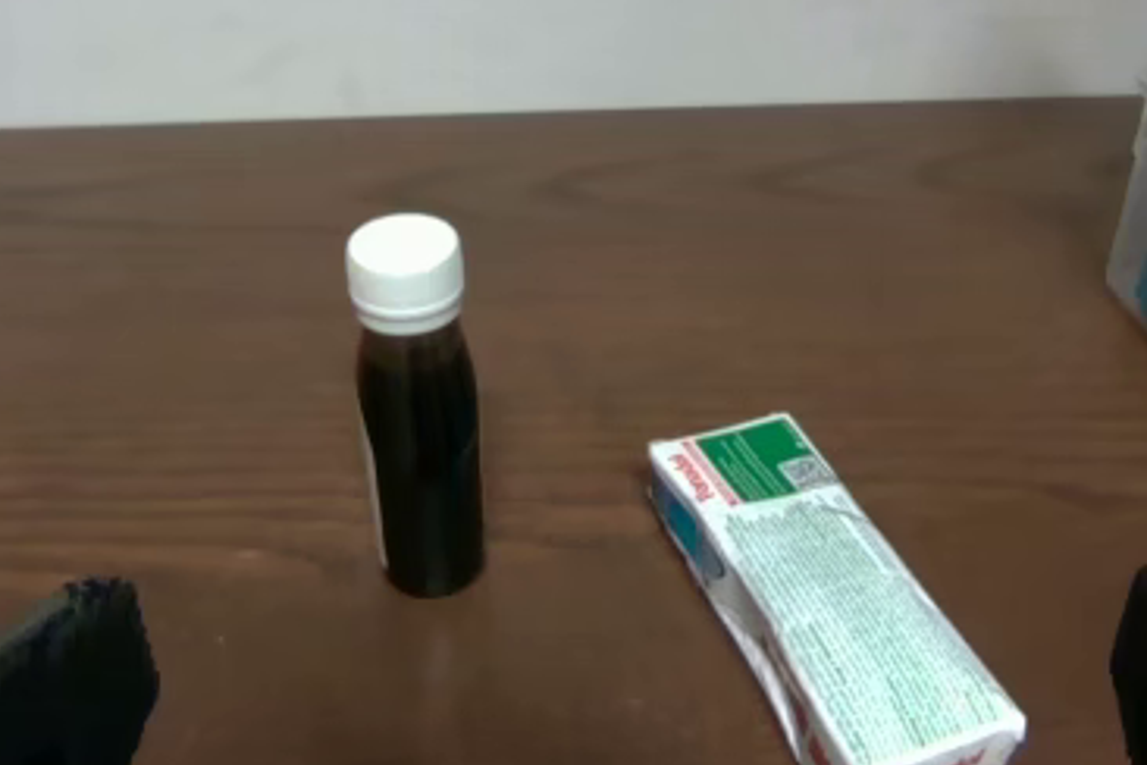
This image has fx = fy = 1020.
**Question:** To tow the box @ column 904, row 725 toward the nearer side edge of the picture, do you pull it left?
**Answer:** no

**Question:** Someone sharing the camera's viewpoint is told to glance toward the box @ column 904, row 725. With 12 o'clock straight ahead, should they glance nearer 9 o'clock or 3 o'clock?
**Answer:** 3 o'clock

